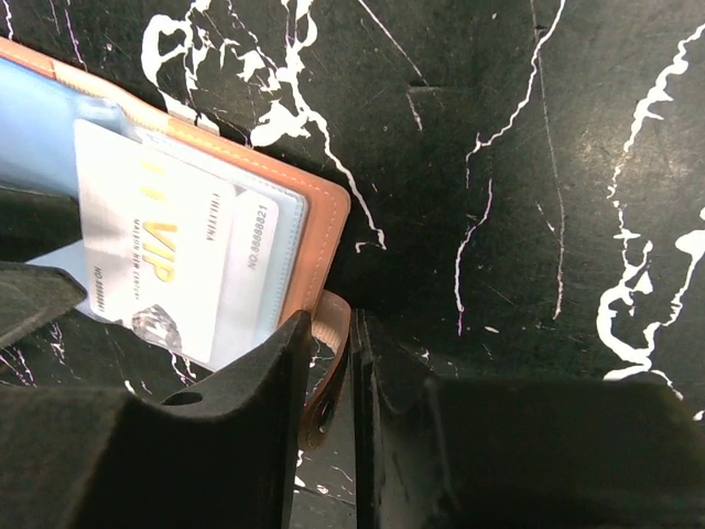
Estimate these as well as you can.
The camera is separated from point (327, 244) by 131 mm.
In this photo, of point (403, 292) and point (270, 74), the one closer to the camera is point (270, 74).
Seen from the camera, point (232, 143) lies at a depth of 126 mm.
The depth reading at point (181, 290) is 156 mm.
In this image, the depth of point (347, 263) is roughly 141 mm.
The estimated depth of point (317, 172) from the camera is 127 mm.
